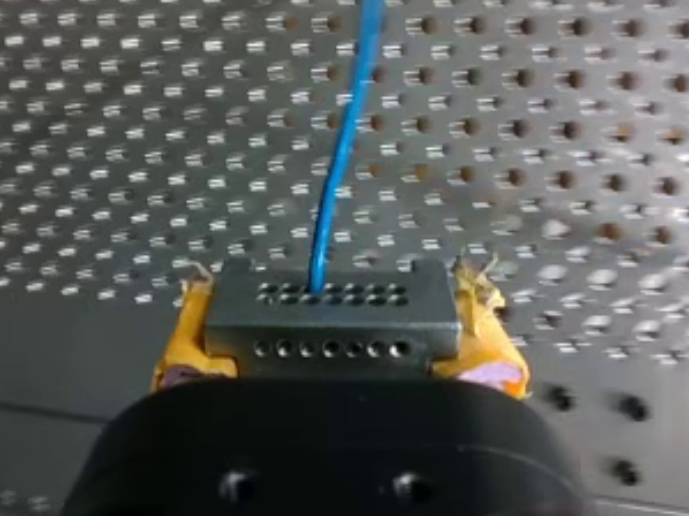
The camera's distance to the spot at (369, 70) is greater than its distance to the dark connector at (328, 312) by 17 centimetres.
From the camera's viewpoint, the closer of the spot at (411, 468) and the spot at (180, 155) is the spot at (411, 468).
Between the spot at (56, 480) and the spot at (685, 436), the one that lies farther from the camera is the spot at (56, 480).
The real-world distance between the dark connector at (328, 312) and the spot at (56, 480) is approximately 32 centimetres.
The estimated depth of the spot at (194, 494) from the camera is 7 centimetres.
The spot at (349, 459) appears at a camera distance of 8 centimetres.
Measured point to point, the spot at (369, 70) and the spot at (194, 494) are 25 centimetres apart.
